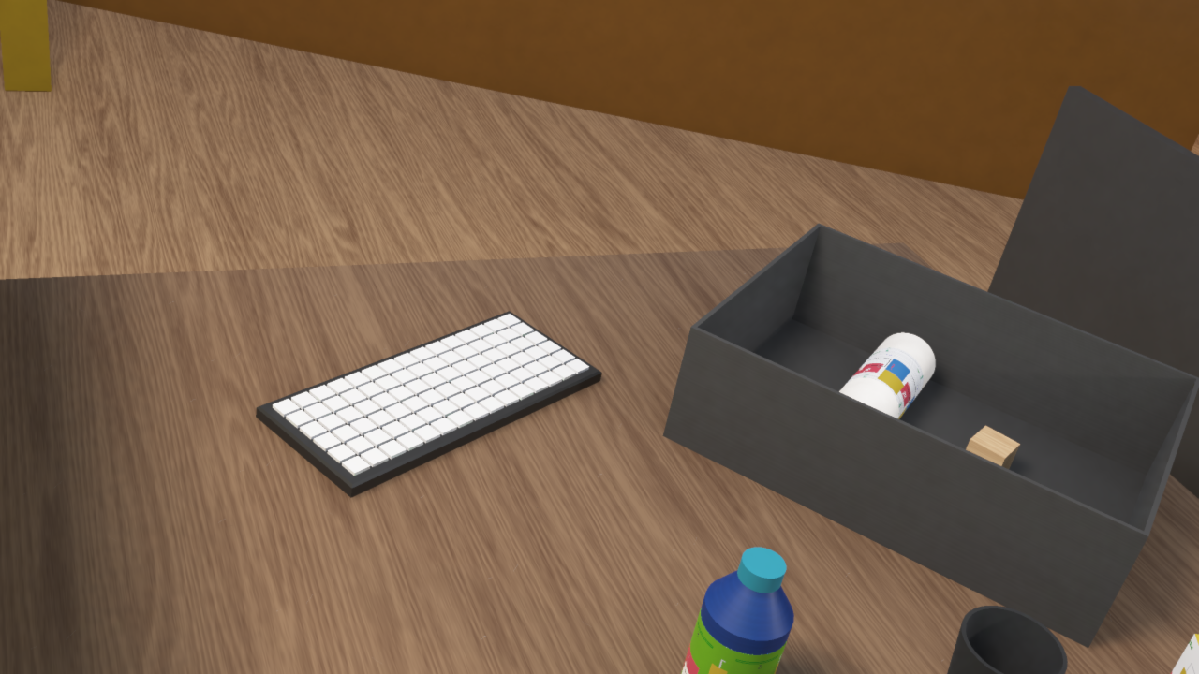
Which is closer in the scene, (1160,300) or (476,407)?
(476,407)

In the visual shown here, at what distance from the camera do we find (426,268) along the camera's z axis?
4.389 feet

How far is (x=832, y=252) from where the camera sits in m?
1.325

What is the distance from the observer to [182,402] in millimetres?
1070

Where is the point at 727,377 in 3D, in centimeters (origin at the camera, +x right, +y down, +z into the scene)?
(11.2, 3.6, 109.3)

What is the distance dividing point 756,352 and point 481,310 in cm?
28.9

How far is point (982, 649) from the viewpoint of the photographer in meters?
0.894

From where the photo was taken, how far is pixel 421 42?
3838 millimetres

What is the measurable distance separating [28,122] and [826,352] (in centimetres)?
253.9

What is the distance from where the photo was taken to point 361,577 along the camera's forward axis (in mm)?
932

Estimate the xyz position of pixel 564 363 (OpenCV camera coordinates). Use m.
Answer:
(-0.034, 0.026, 1.200)

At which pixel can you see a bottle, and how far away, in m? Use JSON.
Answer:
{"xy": [743, 620], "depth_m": 0.819}

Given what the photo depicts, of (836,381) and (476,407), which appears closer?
(476,407)

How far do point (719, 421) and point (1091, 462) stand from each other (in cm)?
40.5

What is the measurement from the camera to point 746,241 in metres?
3.312

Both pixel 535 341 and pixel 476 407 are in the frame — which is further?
pixel 535 341

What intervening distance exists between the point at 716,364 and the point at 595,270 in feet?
1.118

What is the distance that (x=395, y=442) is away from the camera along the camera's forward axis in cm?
104.8
